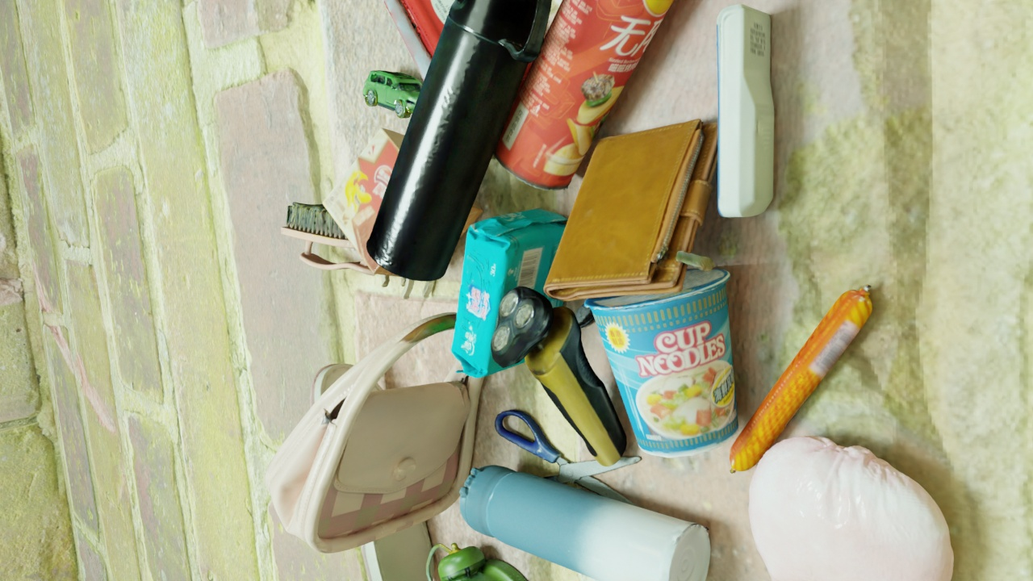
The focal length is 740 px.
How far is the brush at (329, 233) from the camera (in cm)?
81.4
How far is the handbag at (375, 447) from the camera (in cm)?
67.6
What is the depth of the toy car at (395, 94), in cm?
71.0
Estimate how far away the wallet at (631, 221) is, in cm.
49.6
